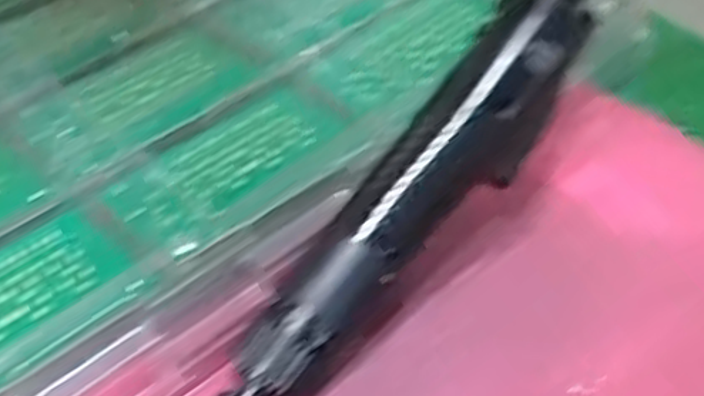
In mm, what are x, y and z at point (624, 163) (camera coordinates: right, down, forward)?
(126, -16, 458)

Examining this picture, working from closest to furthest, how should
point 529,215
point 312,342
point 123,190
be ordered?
point 312,342
point 123,190
point 529,215

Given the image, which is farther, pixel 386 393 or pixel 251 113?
pixel 251 113

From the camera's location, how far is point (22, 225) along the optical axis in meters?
0.384

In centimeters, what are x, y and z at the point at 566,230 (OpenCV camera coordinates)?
(9.4, 1.4, 43.4)

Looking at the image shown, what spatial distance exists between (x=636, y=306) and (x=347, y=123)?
14.4cm

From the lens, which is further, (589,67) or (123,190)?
(589,67)

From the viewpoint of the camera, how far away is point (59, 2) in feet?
1.603

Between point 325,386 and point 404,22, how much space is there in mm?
200

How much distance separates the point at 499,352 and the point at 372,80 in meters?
0.142

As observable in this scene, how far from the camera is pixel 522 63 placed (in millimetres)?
371

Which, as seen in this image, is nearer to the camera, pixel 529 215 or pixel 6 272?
pixel 6 272

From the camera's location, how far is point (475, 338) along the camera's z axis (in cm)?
38.8

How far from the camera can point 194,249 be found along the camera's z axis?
36.8 cm

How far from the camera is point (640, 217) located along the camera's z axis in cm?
43.8

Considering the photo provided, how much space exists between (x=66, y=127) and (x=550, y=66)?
212 millimetres

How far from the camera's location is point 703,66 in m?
0.516

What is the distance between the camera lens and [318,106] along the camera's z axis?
437mm

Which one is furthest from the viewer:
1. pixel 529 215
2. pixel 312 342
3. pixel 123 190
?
pixel 529 215

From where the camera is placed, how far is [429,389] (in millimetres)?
371

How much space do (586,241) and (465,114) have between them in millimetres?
101

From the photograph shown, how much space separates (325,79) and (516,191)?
10.1cm

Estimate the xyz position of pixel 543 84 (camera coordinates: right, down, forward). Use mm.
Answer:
(73, -44, 377)
